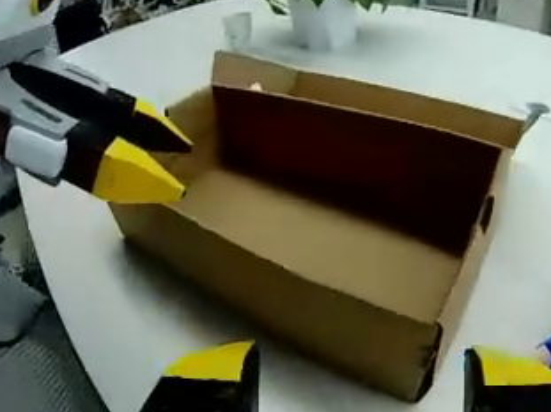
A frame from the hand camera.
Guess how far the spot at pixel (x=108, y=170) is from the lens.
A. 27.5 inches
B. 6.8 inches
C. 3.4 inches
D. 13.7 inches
B
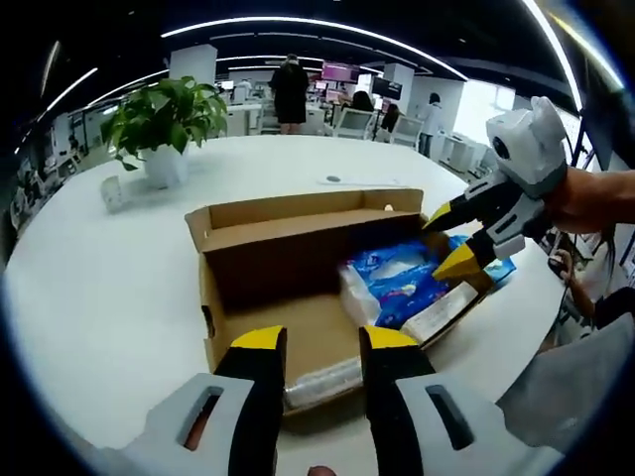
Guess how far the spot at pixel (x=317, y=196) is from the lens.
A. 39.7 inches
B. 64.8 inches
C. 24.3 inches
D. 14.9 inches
D
